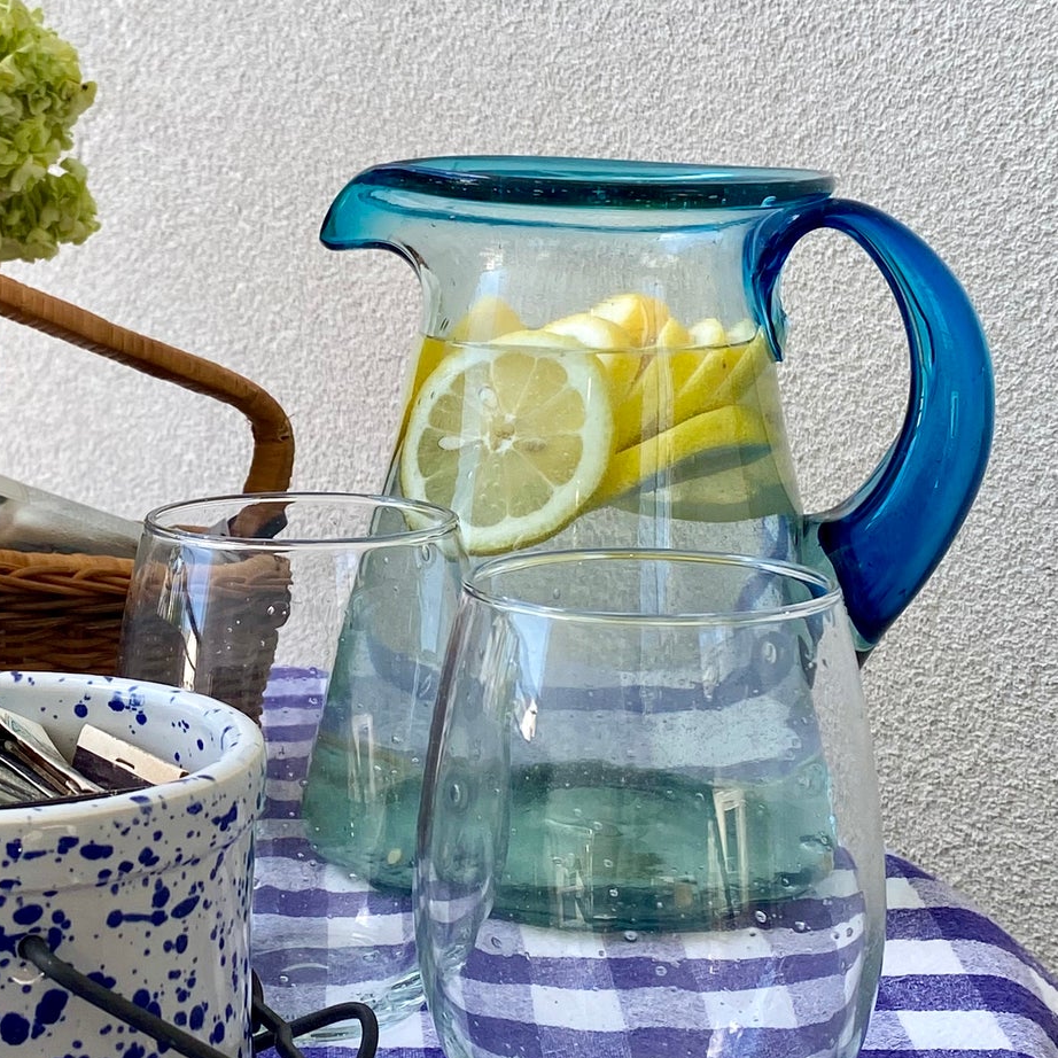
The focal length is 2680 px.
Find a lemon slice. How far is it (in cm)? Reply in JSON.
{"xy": [511, 438], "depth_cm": 73.9}
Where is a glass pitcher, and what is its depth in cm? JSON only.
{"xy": [661, 363], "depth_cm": 73.1}
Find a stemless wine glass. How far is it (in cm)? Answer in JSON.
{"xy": [650, 864], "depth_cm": 56.0}
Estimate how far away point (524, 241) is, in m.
0.757
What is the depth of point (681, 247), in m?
0.744
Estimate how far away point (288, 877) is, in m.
0.674
